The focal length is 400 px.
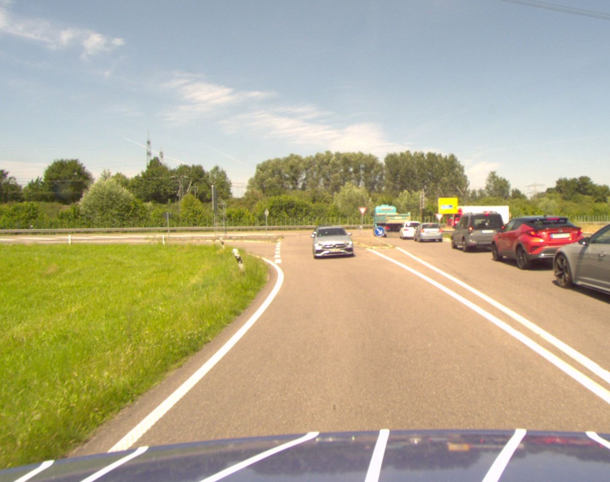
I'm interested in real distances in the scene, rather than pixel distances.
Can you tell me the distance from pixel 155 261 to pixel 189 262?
2.25m

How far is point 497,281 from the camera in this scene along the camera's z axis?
974 cm

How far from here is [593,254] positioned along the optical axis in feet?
20.7

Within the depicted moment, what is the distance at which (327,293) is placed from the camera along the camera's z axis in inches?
390

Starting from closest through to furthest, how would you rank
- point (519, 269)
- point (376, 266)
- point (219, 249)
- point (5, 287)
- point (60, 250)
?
point (519, 269), point (376, 266), point (5, 287), point (219, 249), point (60, 250)

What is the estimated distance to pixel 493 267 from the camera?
12.3m

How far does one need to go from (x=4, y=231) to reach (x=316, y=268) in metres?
55.9

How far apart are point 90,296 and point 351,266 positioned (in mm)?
8460

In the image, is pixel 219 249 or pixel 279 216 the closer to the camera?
pixel 219 249

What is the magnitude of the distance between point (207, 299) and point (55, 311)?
173 inches

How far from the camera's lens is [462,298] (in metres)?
7.99

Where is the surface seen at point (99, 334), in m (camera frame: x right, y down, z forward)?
(-3.58, 1.69, 8.35)

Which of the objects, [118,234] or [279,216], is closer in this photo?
[118,234]

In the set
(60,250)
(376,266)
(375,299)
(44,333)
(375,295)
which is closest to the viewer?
(375,299)

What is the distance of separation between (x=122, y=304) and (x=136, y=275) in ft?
23.5

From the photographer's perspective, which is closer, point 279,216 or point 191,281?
point 191,281

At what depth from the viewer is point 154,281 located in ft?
55.8

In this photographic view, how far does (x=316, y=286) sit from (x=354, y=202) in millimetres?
54286

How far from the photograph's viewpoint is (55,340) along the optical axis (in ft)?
26.8

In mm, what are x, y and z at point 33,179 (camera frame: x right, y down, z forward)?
(-50850, -12182, 90593)

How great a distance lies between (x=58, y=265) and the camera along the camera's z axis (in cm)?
2388

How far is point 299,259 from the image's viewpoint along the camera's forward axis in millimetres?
19582

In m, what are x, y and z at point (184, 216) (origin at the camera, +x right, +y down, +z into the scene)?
(-16.31, -3.65, 62.60)
